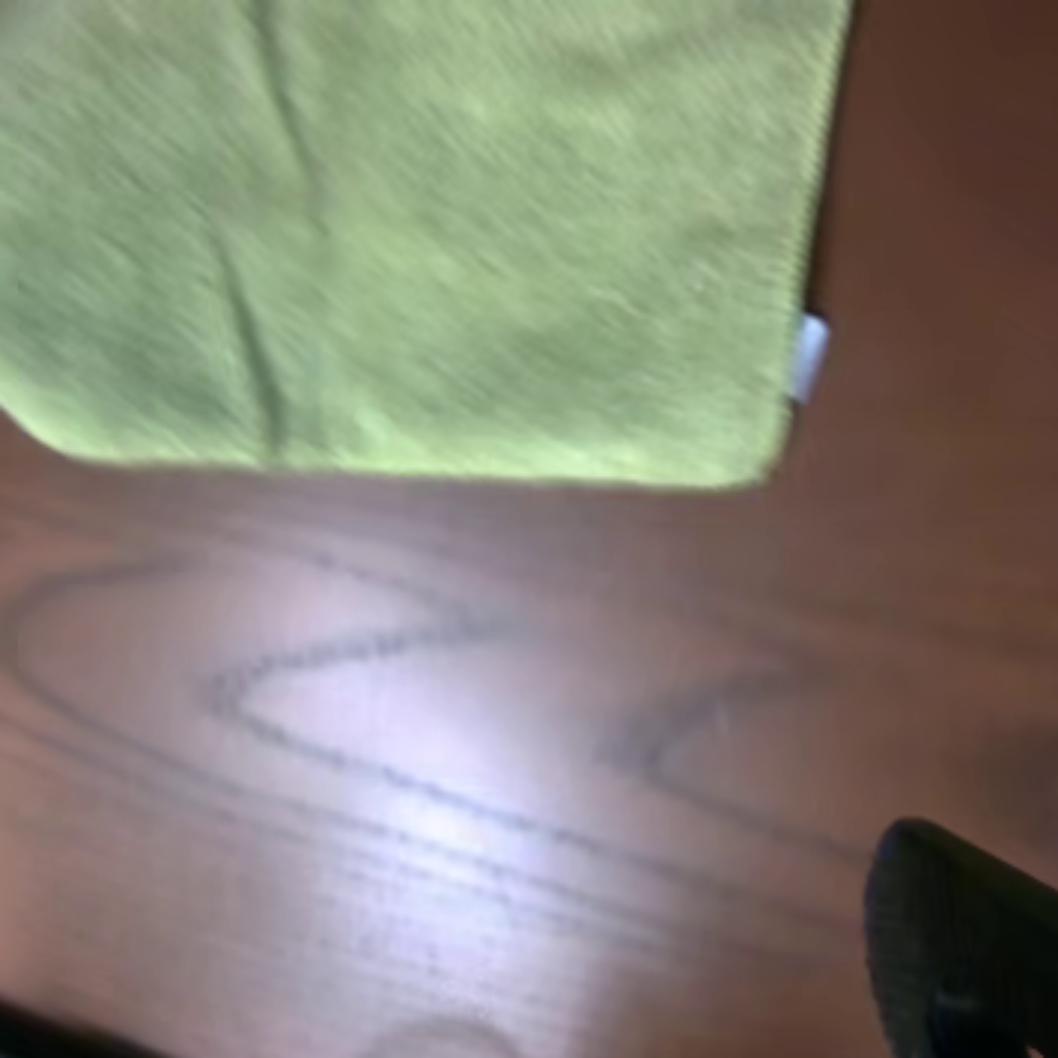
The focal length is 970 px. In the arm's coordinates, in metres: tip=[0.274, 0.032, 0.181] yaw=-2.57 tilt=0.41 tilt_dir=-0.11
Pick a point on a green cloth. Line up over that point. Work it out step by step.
Green cloth: pixel (371, 236)
Going straight down, the gripper lands at: (613, 543)
Gap right in the image ≈ -0.072 m
Gap up in the image ≈ 0.087 m
Image right, in the arm's axes = (cos(yaw), sin(yaw)) = (cos(-2.57), sin(-2.57)) = (-0.841, -0.541)
Image up, in the arm's axes = (-sin(yaw), cos(yaw)) = (0.541, -0.841)
Move = gap right × image right + gap up × image up = -0.072 × (-0.841, -0.541) + 0.087 × (0.541, -0.841) = (0.108, -0.034) m
Target = tip + move = (0.274, 0.032) + (0.108, -0.034) = (0.382, -0.002) m
Length of the move = √(0.108² + (-0.034)²) = 0.113 m
Already lined up (within 0.02 m)? 0.113 ≥ 0.02, so no
